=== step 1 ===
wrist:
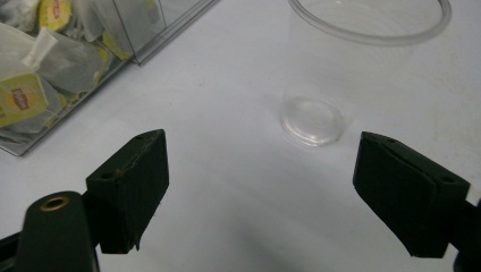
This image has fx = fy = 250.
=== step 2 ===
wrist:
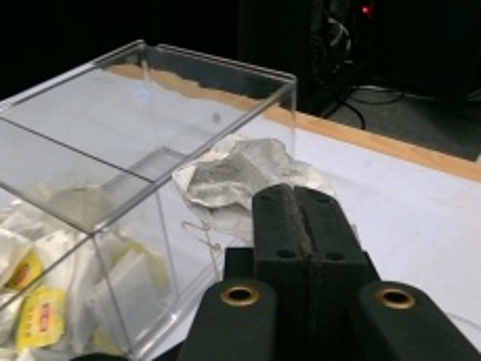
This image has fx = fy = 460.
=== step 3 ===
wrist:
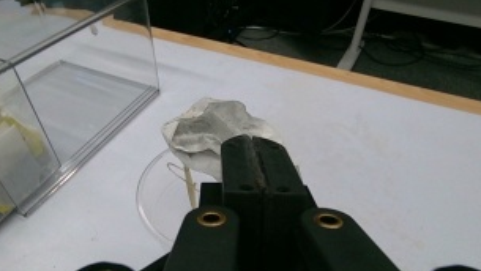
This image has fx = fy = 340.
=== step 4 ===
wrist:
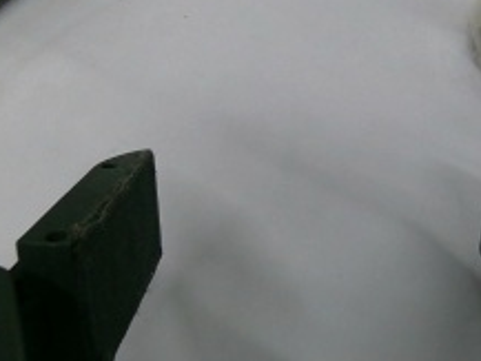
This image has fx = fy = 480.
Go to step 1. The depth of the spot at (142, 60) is 0.218 m.
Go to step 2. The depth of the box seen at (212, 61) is 0.356 m.
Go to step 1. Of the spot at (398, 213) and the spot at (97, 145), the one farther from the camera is the spot at (97, 145).
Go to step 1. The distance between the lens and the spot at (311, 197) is 0.155 m.
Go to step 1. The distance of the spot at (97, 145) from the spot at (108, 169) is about 0.125 m.
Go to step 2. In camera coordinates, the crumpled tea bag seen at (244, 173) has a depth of 0.141 m.
